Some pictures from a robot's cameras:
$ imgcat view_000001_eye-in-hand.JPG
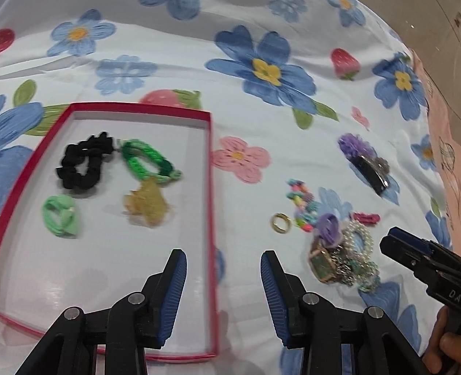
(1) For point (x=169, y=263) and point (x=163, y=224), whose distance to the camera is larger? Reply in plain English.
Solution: My answer is point (x=163, y=224).
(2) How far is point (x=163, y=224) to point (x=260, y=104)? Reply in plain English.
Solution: Roughly 27.9 centimeters in a straight line.
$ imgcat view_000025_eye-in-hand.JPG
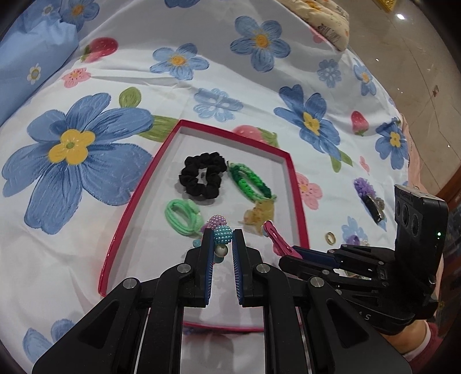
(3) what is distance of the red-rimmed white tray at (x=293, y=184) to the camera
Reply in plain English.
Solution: Around 27.1 centimeters.
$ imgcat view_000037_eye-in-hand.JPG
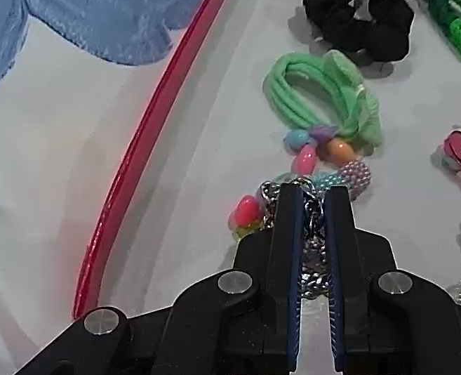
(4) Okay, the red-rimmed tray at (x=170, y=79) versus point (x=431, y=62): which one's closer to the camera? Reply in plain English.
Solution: The red-rimmed tray at (x=170, y=79) is nearer.
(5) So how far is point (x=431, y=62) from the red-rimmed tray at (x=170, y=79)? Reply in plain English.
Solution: ~13.6 centimeters
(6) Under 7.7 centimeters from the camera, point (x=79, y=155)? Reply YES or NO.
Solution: NO
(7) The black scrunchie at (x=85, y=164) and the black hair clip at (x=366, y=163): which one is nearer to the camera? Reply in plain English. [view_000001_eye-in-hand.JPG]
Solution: The black scrunchie, it seems.
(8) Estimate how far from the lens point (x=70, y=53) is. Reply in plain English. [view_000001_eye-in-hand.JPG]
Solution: Around 29.0 centimeters.
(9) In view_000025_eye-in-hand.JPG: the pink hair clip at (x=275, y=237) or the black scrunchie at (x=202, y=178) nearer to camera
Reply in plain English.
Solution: The closer one is the pink hair clip.
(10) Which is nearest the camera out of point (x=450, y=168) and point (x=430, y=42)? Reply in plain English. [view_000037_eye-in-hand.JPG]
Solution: Point (x=450, y=168), I think.
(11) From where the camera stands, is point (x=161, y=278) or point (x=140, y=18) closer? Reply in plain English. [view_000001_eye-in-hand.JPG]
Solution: The nearer one is point (x=161, y=278).
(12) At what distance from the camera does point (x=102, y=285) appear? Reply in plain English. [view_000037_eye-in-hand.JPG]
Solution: Roughly 13.7 centimeters from the viewpoint.
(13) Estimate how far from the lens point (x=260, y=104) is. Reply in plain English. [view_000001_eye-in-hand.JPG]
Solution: It's about 38.1 centimeters away.
